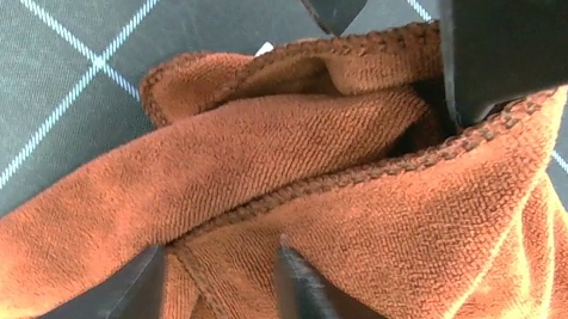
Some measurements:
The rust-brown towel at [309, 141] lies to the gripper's right.
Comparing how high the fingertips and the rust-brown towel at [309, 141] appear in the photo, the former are lower.
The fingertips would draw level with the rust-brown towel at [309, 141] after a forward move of 1.3 cm.
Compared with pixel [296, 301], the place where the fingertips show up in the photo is higher.
